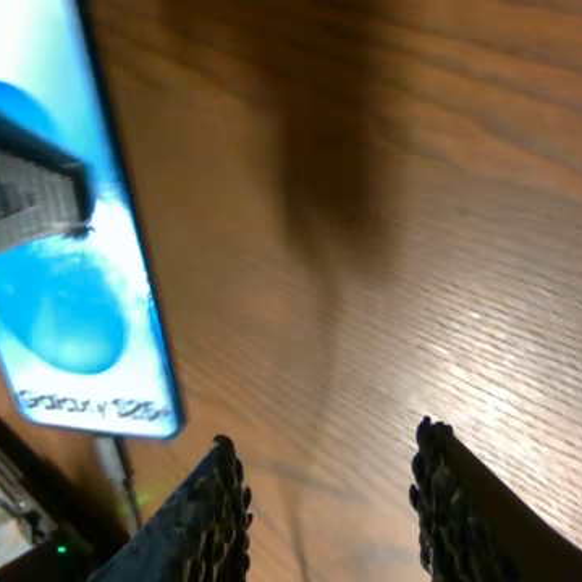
Right or left: which way to slide the gripper toward the phone? Left
Report the distance the phone lies ahead of the fingertips along the gripper's heading. 8.8 centimetres
